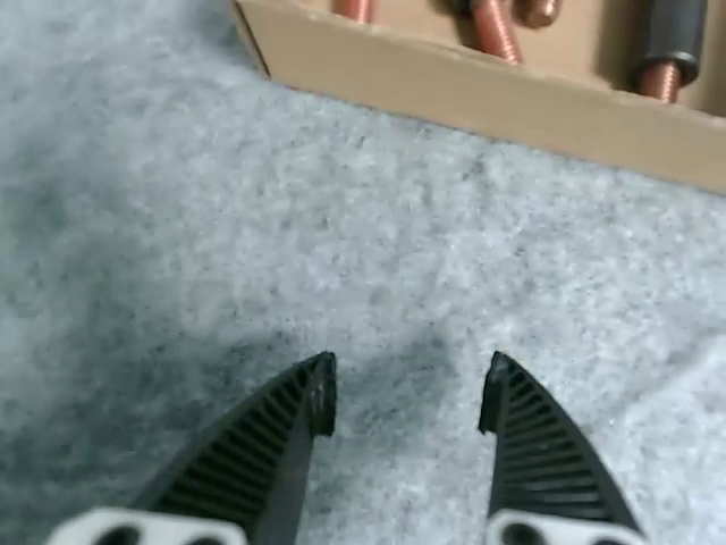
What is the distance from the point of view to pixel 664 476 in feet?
0.422

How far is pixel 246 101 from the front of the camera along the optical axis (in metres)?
0.150

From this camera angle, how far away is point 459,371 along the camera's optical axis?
0.135m

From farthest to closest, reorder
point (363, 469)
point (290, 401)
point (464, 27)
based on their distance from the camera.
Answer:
point (464, 27) → point (363, 469) → point (290, 401)

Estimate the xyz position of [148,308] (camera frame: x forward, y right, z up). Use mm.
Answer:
(139, -62, -10)

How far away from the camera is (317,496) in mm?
129

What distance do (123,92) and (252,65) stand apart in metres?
0.039

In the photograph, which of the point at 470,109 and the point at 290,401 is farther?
the point at 470,109

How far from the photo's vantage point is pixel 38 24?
15.7 centimetres

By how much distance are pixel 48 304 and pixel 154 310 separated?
0.030 m

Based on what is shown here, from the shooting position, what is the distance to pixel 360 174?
145mm

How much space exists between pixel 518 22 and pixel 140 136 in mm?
116

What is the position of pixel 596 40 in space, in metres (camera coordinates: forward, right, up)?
(0.151, 0.064, 0.069)

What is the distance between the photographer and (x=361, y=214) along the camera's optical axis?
143 millimetres

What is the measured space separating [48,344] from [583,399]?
142 mm

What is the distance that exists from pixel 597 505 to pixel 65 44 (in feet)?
0.601

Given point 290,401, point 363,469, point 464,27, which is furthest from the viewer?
point 464,27

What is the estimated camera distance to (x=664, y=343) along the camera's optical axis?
135mm

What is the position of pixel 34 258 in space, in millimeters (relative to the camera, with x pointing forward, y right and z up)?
(143, -96, 4)

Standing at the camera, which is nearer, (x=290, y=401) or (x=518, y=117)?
(x=290, y=401)

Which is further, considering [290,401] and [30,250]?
[30,250]

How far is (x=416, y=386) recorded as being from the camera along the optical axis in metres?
0.134

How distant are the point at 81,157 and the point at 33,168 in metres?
0.014
